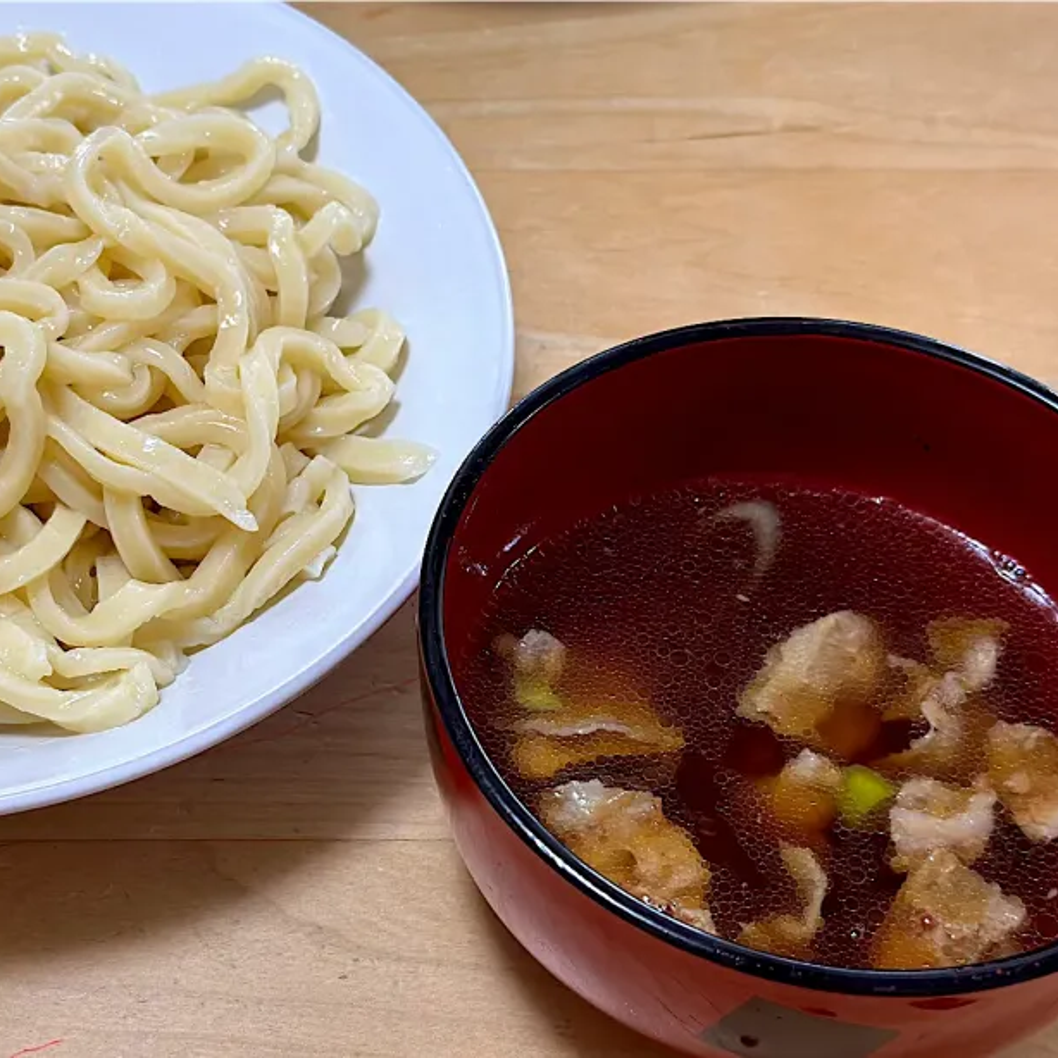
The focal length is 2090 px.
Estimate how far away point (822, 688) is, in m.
0.344
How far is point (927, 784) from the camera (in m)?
0.332
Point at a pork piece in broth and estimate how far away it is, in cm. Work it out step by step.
Pixel: (633, 846)
Endpoints: (555, 788), (714, 921)
Span in pixels = sqrt((714 - 555)^2 + (921 - 788)^2) = 207 px
True span ≈ 3.2 cm
Distance from the camera = focal length * true span / span in pixels = 2090 * 3.2 / 207 = 32.3 cm
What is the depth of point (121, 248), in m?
0.447
